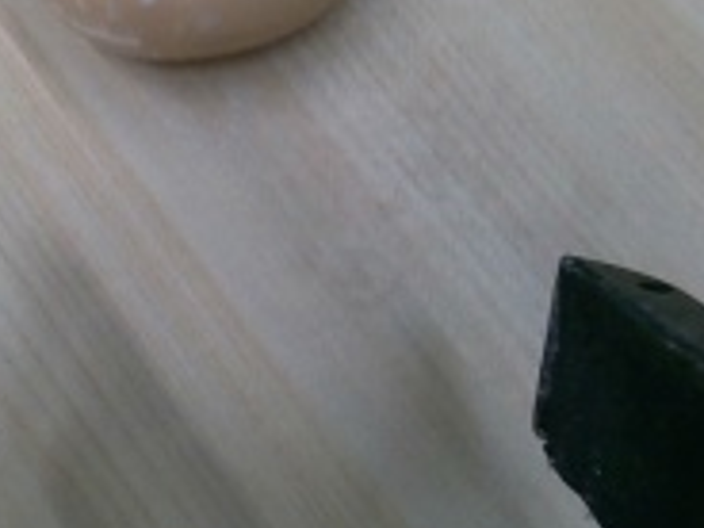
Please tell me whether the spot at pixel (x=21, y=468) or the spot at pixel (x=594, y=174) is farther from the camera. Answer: The spot at pixel (x=594, y=174)
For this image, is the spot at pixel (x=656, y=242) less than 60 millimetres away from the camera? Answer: Nope
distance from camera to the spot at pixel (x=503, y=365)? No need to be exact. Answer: About 129 millimetres
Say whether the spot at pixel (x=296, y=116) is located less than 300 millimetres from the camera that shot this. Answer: Yep
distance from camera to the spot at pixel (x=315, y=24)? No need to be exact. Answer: About 133 millimetres
